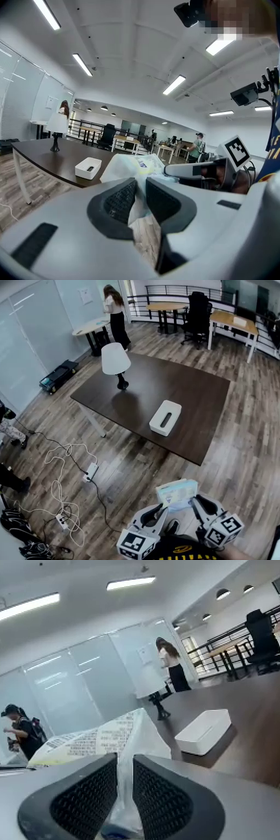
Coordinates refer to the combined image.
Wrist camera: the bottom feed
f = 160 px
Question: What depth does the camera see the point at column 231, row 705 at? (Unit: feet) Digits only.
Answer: 2.4

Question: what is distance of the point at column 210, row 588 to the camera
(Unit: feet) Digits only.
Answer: 9.8

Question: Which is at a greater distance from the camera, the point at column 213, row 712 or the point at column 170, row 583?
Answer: point at column 170, row 583

